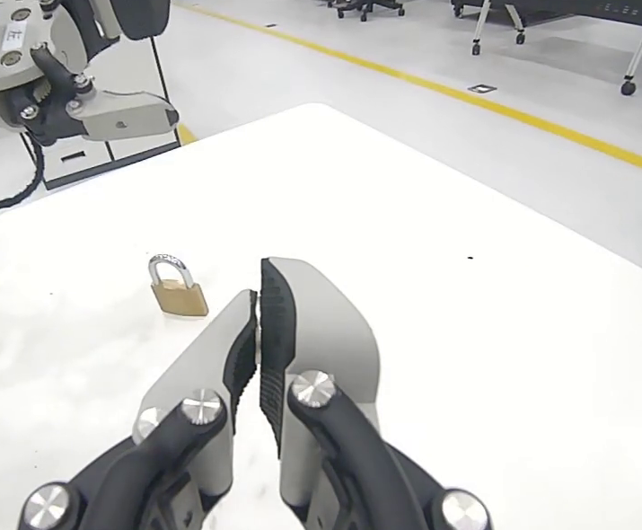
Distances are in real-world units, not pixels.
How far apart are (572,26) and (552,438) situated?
13.340 ft

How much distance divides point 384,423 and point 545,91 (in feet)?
9.03

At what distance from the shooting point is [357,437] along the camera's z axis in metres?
0.08

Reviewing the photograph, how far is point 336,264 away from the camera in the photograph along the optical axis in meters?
0.40

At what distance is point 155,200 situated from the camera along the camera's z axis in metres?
0.52

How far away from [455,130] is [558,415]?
7.296 ft

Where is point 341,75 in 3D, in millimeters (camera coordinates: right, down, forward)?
(162, -1341, 3133)

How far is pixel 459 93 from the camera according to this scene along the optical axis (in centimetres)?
263.5

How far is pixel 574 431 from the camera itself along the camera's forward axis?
10.53 inches

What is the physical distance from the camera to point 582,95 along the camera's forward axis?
2450 millimetres

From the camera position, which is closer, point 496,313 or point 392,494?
point 392,494

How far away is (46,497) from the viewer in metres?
0.06

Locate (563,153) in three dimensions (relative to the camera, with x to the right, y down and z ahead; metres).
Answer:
(1.028, -0.476, 2.019)

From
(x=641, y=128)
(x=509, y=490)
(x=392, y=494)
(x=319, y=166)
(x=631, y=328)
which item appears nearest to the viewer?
(x=392, y=494)

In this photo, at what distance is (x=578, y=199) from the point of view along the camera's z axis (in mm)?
1746

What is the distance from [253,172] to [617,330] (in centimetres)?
39.3

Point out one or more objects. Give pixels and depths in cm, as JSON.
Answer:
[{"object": "white table", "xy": [556, 393], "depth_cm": 28.8}, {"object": "small brass padlock", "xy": [178, 288], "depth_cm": 34.3}]

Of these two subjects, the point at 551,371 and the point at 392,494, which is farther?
the point at 551,371
